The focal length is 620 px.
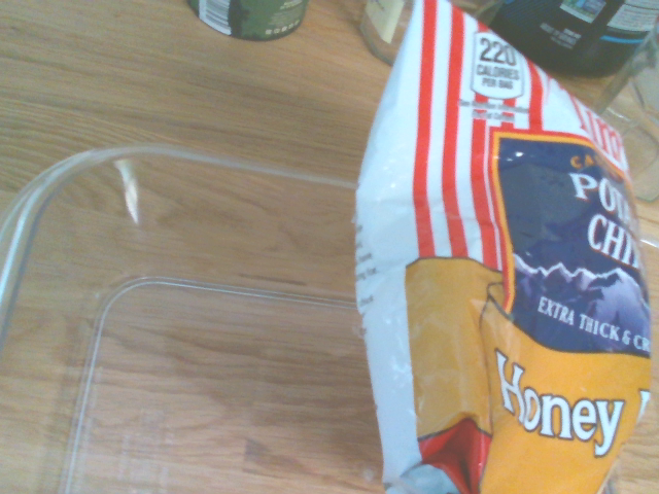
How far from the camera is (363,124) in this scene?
372mm

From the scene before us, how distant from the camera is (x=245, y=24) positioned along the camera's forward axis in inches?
14.37

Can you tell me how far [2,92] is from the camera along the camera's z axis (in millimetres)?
315

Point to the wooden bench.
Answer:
[155,83]
